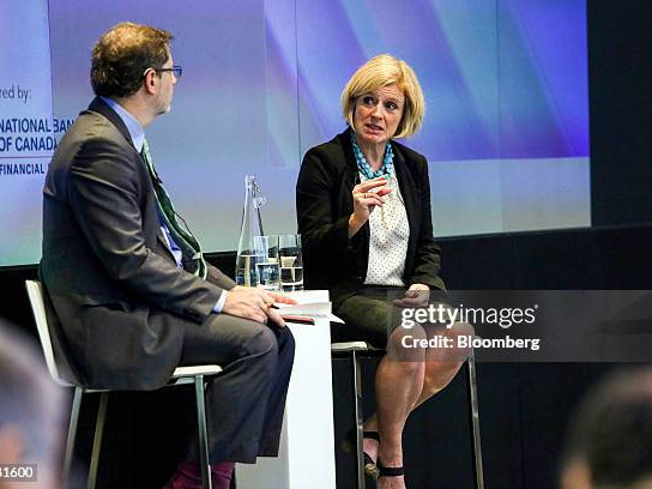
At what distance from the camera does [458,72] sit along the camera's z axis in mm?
10478

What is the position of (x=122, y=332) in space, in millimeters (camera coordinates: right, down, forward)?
(-508, 220, 6464)

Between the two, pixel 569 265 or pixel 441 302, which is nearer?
pixel 441 302

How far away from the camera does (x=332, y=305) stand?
8.15 m

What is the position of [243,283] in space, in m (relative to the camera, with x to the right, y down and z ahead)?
(-0.25, 0.12, 7.94)

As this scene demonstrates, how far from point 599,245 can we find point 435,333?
10.5ft

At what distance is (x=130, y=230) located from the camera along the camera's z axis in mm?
6429

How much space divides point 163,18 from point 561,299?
1902 mm

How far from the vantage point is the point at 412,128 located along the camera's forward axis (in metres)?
8.48

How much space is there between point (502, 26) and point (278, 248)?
10.6 ft

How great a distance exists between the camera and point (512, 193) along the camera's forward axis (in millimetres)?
10837

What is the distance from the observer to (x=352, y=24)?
32.4ft

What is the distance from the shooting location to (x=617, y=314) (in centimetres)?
809

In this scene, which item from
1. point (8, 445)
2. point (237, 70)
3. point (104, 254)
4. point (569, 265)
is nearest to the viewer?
point (104, 254)

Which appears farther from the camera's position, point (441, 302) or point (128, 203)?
point (441, 302)

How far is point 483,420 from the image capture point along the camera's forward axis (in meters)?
10.4

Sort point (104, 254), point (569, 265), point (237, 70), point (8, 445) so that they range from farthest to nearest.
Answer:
1. point (569, 265)
2. point (237, 70)
3. point (8, 445)
4. point (104, 254)

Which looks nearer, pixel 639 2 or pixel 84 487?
pixel 84 487

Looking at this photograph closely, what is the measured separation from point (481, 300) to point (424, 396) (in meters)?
0.65

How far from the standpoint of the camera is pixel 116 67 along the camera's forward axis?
6765 mm

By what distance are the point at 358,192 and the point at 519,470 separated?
2.93 m

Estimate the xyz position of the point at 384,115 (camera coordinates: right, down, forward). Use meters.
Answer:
(0.19, -0.41, 8.27)

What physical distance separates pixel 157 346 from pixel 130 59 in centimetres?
79
